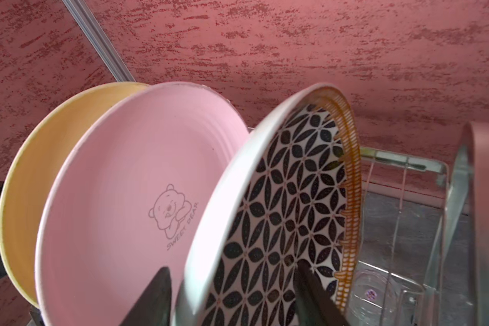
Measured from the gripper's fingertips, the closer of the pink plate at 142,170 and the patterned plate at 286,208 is the patterned plate.
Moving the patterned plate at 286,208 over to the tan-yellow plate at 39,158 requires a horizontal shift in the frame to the left.
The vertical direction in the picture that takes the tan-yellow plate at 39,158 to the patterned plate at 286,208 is down.
